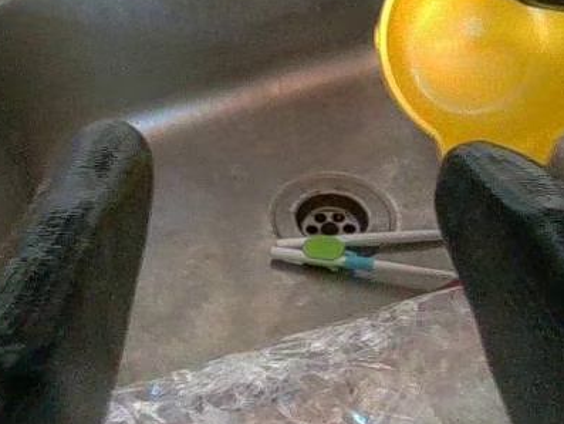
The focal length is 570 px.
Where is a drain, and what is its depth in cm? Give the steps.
Pixel: (328, 204)
Edge pixels: (271, 207), (386, 200)
Size in pixels = √((386 - 271)² + (207 - 200)²) = 115 px
Actual size ≈ 8.5 cm
Distance = focal length · actual size / size in pixels = 570 · 8.5 / 115 = 42.1 cm
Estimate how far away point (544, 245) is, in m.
0.072
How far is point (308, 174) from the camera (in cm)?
44.8
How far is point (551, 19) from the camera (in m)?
0.278
